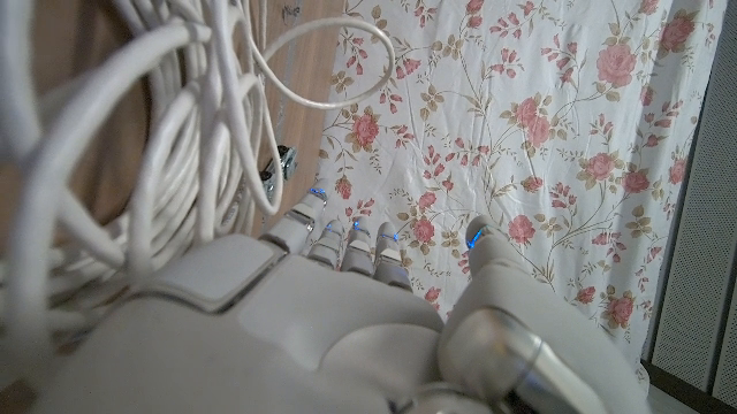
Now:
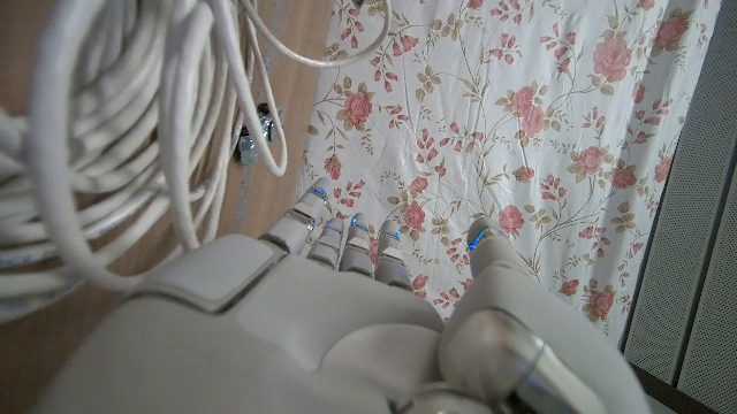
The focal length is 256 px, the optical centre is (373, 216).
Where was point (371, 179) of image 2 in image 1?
[380, 197]
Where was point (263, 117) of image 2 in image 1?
[280, 159]
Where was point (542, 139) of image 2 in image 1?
[549, 148]
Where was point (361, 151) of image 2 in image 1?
[369, 170]
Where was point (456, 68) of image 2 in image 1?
[459, 85]
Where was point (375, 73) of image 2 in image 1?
[380, 96]
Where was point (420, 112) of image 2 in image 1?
[425, 130]
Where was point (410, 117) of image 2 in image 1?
[416, 136]
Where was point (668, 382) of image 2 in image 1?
[702, 389]
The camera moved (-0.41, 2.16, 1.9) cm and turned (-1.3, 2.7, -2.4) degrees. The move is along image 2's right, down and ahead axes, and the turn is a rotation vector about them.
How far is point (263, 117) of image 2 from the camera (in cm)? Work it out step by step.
Same point in image 1: (280, 159)
Lens distortion: small, but non-square pixels can throw off triangulation
Estimated depth ≈ 24.1 cm
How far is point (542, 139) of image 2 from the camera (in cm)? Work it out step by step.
Same point in image 1: (549, 148)
Lens distortion: small
With the camera's turn undone = (549, 148) rotated by (1.3, -2.7, 2.4) degrees = (535, 151)
Parallax in y = 151 − 139 = 12 px
Pixels from centre = 151 − 216 = -65 px
Depth = (focal length × move down − pixels from centre × move ahead) / parallax = (256 × 2.16 − (-65) × 1.9) / 12 = (552.96 − (-123.5)) / 12 = 676.46 / 12 = 56.4 cm
